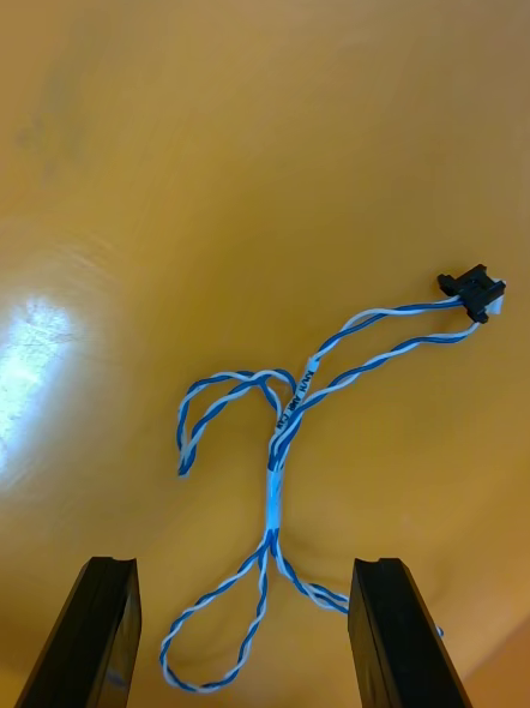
Between point (x=53, y=528) and point (x=258, y=40), the object deeper in the scene is point (x=53, y=528).
Of point (x=94, y=370) and point (x=155, y=553), the one nearer the lens is point (x=94, y=370).
In this photo, of point (x=267, y=153) and point (x=433, y=515), the one closer to the camera is point (x=267, y=153).
The vector from point (x=258, y=40) to point (x=155, y=553) has a length of 14 cm.
